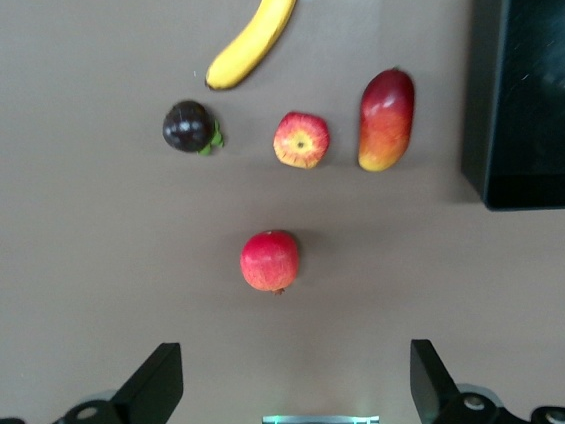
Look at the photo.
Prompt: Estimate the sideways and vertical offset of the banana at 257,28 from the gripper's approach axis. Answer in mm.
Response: To line the gripper up with the banana at 257,28 in its own frame, it should move 62 millimeters to the left and 230 millimeters up.

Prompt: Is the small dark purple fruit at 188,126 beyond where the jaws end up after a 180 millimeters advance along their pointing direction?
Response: Yes

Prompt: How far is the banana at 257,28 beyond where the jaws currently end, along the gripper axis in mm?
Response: Close to 279 millimeters.

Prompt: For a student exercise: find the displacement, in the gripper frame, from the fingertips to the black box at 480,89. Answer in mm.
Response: I'd say 182 millimeters to the right, 164 millimeters up and 274 millimeters forward.

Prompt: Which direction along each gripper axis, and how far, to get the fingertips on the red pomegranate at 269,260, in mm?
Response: Using the gripper's own axes, the move from the fingertips to the red pomegranate at 269,260 is 58 millimeters to the left, 38 millimeters down and 321 millimeters forward.

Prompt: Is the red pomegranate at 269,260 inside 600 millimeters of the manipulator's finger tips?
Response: Yes

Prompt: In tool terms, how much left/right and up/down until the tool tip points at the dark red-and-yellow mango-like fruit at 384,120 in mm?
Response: 79 millimeters to the right and 131 millimeters up.

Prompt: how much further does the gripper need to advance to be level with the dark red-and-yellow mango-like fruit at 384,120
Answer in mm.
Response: 284 millimeters more.

